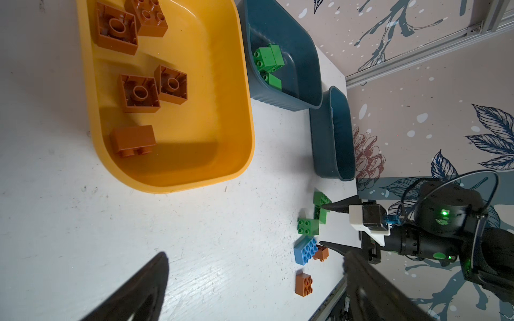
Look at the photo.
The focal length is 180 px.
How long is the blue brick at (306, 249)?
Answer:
I'd guess 7 cm.
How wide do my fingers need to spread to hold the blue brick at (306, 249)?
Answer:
I'd say 4 cm.
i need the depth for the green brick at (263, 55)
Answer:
I'd say 33 cm.
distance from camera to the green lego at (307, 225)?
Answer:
Roughly 39 cm.
